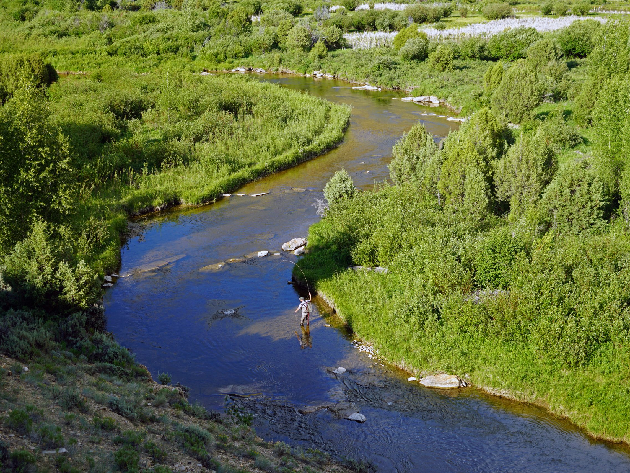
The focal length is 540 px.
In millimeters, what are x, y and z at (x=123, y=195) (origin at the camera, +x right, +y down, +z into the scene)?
(-10259, -2184, 28663)

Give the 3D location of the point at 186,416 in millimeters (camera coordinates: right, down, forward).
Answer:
(-2989, 4177, 12420)

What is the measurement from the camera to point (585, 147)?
3204cm

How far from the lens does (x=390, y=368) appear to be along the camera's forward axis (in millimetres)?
16236

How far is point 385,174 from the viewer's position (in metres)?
33.7

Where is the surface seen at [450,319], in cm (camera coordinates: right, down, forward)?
(420, 259, 1669)

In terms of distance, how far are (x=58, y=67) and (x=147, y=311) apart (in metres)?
62.0

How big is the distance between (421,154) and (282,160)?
11.0 m

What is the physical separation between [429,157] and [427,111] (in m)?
26.0

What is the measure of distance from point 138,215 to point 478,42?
179ft

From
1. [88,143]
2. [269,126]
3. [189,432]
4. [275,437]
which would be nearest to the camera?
[189,432]

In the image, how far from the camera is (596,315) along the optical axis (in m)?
15.1

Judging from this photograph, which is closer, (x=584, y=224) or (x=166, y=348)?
(x=166, y=348)

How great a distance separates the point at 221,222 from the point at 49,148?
10.1m

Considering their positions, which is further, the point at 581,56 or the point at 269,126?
the point at 581,56

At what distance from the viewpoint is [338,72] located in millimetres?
70377

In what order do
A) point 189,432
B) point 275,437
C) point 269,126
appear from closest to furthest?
point 189,432 < point 275,437 < point 269,126

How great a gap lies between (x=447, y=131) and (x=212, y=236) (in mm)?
24523

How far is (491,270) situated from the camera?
17.8 metres

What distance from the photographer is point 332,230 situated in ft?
77.0

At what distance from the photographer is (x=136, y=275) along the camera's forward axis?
2154 cm

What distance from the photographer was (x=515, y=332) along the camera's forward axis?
51.4 ft
